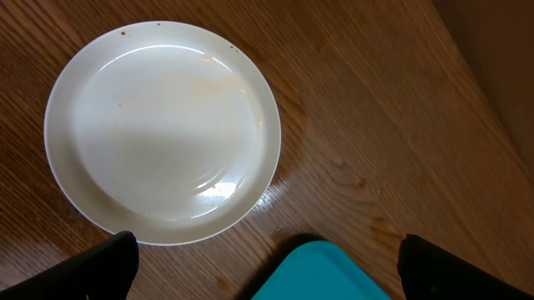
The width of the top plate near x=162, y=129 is 188 mm.
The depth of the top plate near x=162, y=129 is 244 mm.
